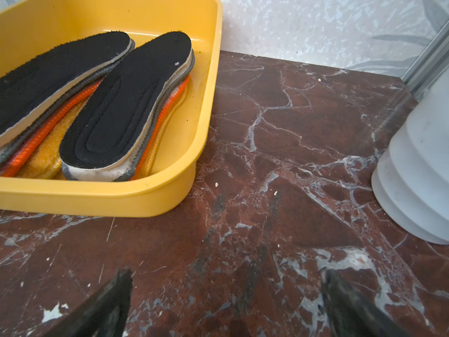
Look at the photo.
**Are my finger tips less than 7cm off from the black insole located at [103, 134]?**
no

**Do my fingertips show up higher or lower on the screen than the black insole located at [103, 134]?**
In the frame, the fingertips appear lower than the black insole located at [103, 134].

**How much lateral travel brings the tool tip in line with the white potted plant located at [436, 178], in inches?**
From here, 6.1in to the right.

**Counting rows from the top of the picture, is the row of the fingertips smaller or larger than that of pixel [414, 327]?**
The row number is smaller for the fingertips.

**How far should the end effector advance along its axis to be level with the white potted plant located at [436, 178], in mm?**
Approximately 61mm.

